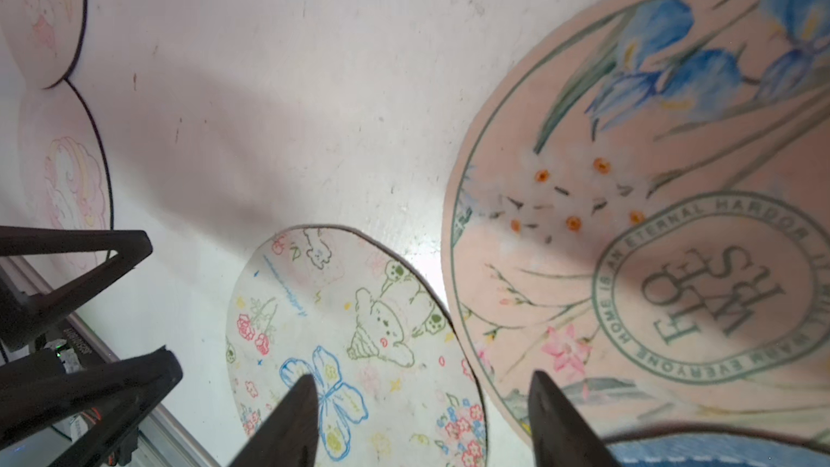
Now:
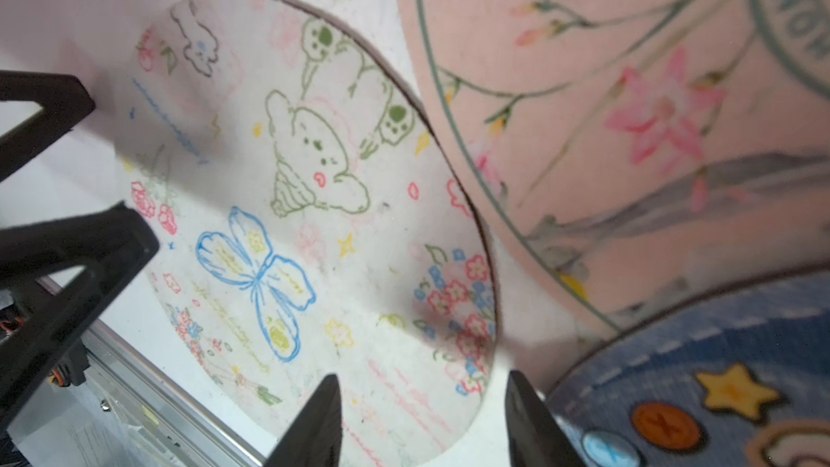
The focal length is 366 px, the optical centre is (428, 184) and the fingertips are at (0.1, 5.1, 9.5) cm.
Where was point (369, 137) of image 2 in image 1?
[418, 326]
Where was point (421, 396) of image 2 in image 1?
out of view
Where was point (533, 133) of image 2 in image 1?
[507, 345]
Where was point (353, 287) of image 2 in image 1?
[396, 413]
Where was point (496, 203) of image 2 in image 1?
[488, 377]
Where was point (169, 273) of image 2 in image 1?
[251, 381]
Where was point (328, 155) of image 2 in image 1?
[391, 330]
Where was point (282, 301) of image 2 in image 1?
[341, 415]
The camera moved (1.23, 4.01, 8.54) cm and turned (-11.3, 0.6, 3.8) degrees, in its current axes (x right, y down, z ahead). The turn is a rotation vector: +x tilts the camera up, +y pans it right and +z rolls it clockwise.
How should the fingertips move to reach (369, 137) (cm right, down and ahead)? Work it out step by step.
Same point in image 1: (418, 326)
Lens distortion: small, but non-square pixels can throw off triangulation
Estimated depth ≈ 9.9 cm
Right of the camera = (x − centre x) × depth ÷ focal length = (369 − 428) × 9.9 ÷ 366 = -1.6 cm
Down from the camera = (y − centre y) × depth ÷ focal length = (137 − 184) × 9.9 ÷ 366 = -1.3 cm
From the fingertips = (right, down, depth) − fingertips = (-1.6, -1.3, 9.9) − (0.1, 5.1, 9.5) = (-1.7, -6.4, 0.4) cm
Is that point where the fingertips would close? no
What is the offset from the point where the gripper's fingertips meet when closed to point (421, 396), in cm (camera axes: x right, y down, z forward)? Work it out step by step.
Same point in image 1: out of view, so can't triangulate
Estimated depth ≈ 12.6 cm
Right of the camera ≈ -0.2 cm
Down from the camera ≈ 6.8 cm
From the fingertips = (right, down, depth) − fingertips = (-0.2, 6.8, 12.6) − (0.1, 5.1, 9.5) = (-0.3, 1.7, 3.1) cm
Is that point where the fingertips would close? no
